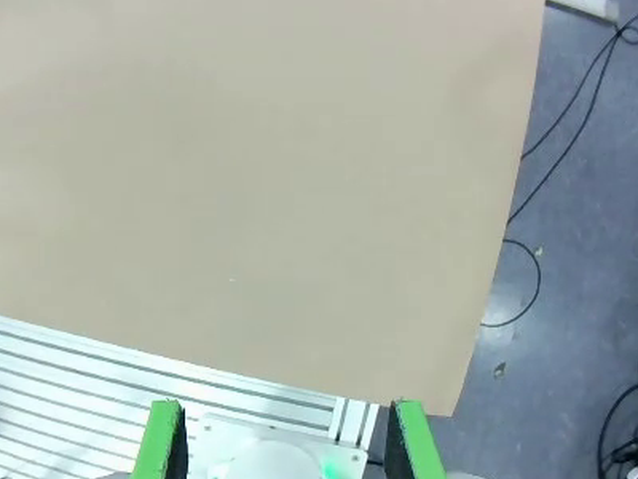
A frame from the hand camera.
Along the optical axis, the point at x=592, y=411 is offset behind the point at x=338, y=53 by ninety-five centimetres.
In this photo, of the point at x=273, y=403 and the point at x=579, y=122, the more distant one is the point at x=579, y=122.
The photo places the point at x=429, y=409 at a depth of sixty-two centimetres.
Of the point at x=520, y=251 and the point at x=16, y=245, nearest the camera position is the point at x=16, y=245.
